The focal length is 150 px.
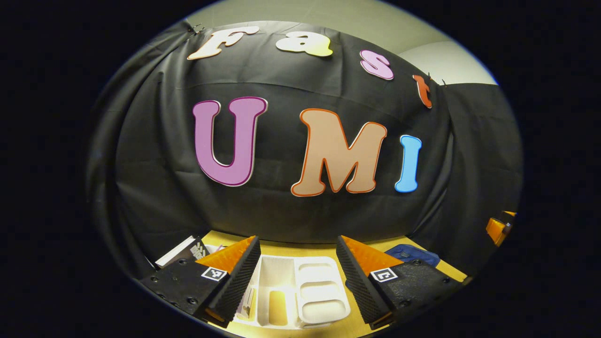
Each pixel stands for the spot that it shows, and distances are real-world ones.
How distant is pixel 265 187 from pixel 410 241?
878 millimetres

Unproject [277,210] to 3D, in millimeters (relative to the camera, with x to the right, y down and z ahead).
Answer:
(-85, 156, 524)

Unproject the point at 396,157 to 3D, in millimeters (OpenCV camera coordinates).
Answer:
(393, -70, 523)

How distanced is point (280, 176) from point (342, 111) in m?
0.314

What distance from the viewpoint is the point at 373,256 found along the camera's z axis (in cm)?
8.9

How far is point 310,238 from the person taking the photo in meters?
0.594

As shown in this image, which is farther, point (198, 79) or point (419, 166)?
point (419, 166)

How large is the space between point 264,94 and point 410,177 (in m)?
0.699

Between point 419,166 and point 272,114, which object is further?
point 419,166

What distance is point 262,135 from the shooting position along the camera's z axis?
43.8cm

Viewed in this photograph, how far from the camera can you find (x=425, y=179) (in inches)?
22.06

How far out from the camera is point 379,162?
51.6cm

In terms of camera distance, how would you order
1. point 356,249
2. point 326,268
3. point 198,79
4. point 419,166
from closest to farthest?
1. point 356,249
2. point 326,268
3. point 198,79
4. point 419,166

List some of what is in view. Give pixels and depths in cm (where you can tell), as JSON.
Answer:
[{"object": "yellow bench", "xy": [300, 249], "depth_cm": 59.7}, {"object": "white bookshelf", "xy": [300, 293]}, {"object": "blue schoolbag", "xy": [415, 255]}, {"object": "book", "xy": [180, 251]}]

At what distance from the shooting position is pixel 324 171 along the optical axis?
0.472 m

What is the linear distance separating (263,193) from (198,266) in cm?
43.9

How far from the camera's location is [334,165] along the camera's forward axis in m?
0.472

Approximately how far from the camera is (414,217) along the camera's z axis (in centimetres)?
61.1
